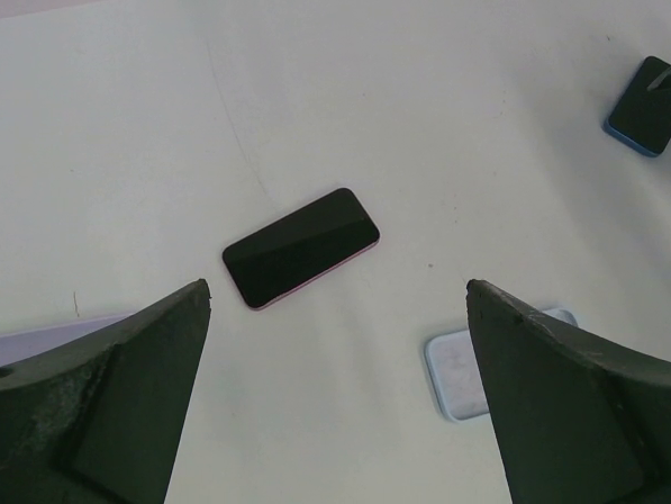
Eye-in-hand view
Checking alignment with the phone near x=289, y=253: does the arm go left or right?
left
How far must the jaws travel forward to reach the level of the phone near x=289, y=253? Give it in inches.
7.1
